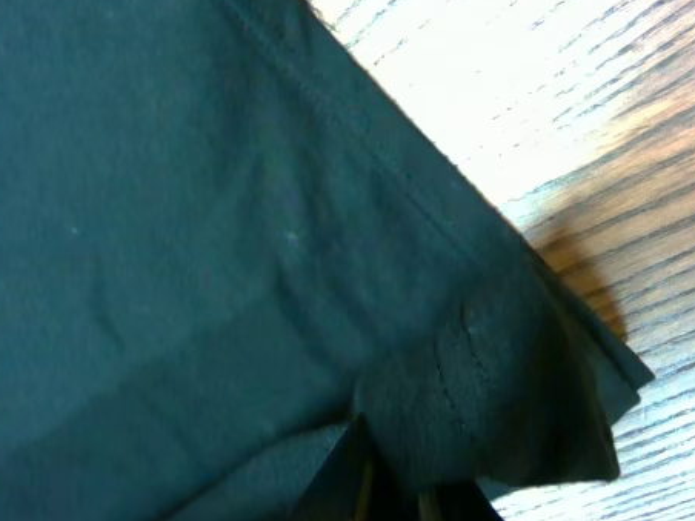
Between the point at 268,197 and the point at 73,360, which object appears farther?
the point at 73,360

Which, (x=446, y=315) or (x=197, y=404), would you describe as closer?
(x=446, y=315)

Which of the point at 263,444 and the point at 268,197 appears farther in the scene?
the point at 263,444

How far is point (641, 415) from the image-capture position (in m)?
0.148

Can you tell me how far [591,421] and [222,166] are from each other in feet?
0.486

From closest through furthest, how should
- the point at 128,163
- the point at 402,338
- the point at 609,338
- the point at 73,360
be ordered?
1. the point at 609,338
2. the point at 402,338
3. the point at 128,163
4. the point at 73,360

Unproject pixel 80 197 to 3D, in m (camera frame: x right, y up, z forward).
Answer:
(-0.104, 0.025, 0.204)

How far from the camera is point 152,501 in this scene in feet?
0.765

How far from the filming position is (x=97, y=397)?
0.746ft

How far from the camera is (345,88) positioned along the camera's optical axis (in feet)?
0.524

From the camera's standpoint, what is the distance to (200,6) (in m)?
0.167

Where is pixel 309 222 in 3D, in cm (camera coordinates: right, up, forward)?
(-1.2, 1.3, 17.0)

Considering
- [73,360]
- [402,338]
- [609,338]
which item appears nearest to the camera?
[609,338]

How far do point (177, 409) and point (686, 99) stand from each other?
0.693 feet

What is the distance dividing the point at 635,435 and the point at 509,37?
0.128 meters

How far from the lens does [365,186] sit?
0.536 feet

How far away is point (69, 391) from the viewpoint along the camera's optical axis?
23.2 centimetres

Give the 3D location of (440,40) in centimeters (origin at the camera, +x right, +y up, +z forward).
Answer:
(2.8, 6.6, 14.6)

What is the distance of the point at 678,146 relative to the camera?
0.129 metres

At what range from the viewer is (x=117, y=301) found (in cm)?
21.0

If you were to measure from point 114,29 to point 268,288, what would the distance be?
0.344ft

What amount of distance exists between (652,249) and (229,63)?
0.477 ft

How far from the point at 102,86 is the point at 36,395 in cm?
14.5
